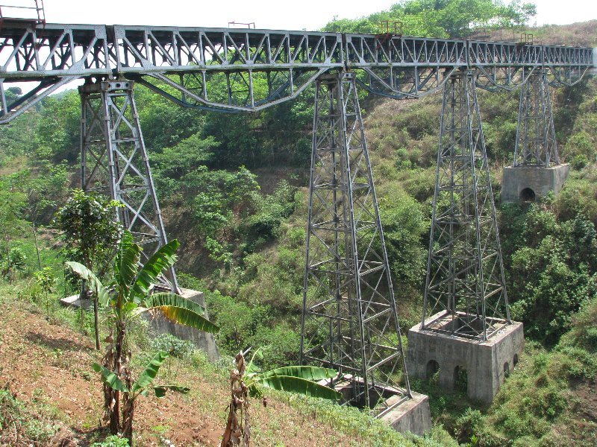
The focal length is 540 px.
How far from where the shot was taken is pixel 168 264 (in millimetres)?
7945

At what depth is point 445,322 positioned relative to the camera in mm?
18594

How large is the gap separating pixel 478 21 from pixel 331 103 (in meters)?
36.8

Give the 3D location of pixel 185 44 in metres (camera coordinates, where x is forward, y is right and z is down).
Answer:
(11.35, -2.37, -3.76)

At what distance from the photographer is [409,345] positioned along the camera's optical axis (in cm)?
1836

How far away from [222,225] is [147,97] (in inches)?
786

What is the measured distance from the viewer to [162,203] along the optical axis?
32094 millimetres

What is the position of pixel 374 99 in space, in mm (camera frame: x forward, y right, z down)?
(38125, 5330, -8743)

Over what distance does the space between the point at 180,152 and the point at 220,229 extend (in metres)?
5.19

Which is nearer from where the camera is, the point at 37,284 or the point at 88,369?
the point at 88,369

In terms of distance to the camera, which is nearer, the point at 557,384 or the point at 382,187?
the point at 557,384

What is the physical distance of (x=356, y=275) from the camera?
522 inches

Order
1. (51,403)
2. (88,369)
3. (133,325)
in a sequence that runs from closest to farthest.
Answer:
(51,403), (88,369), (133,325)

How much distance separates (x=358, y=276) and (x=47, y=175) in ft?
96.1

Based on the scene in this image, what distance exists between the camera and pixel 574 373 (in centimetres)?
1638

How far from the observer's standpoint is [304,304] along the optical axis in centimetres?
1414

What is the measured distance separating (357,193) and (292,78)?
1521 cm

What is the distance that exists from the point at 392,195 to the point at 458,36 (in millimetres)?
24350

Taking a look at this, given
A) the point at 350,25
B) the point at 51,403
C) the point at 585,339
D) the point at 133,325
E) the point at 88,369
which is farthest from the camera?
the point at 350,25

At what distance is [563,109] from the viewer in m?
30.5

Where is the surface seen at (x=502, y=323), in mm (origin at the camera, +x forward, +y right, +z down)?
(19000, 7157, 3520)

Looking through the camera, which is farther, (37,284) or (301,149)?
(301,149)

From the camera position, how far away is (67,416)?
24.5ft
